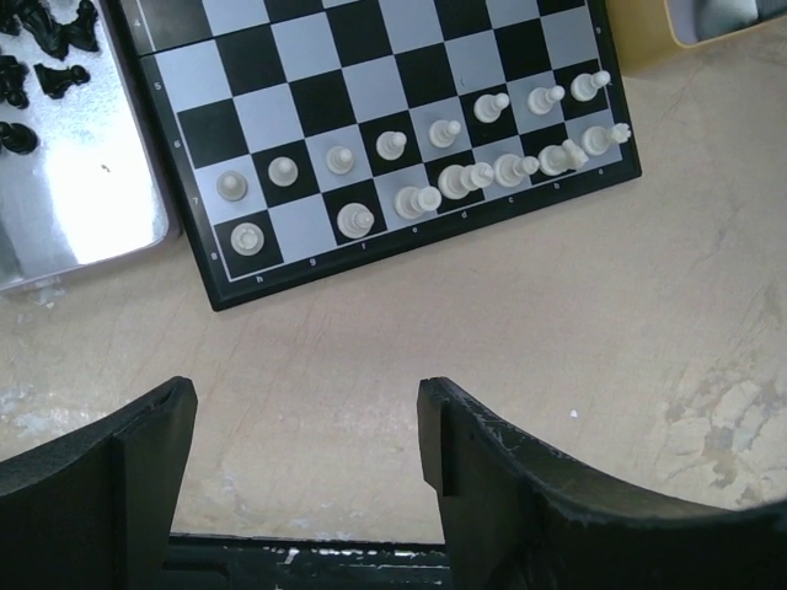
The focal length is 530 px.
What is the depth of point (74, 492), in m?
0.08
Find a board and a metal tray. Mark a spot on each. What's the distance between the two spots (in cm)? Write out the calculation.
Board: pixel (280, 79), depth ≈ 29.1 cm
Metal tray: pixel (16, 218), depth ≈ 28.7 cm
Gap in the image plane ≈ 16.4 cm
Depth gap = 29.1 − 28.7 = 0.4 cm
Straight-line distance = √(gap in the image plane² + depth gap²) = √(16.4² + 0.4²) = 16.4 cm
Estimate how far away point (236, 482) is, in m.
0.33
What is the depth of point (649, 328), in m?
0.37
